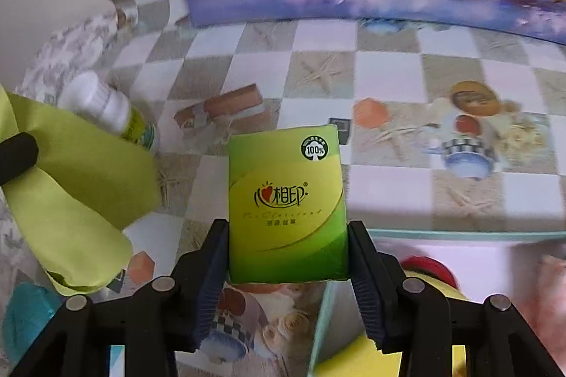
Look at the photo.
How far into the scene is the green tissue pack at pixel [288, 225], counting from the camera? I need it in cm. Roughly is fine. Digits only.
11
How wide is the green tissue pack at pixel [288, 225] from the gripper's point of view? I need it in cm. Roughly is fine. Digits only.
4
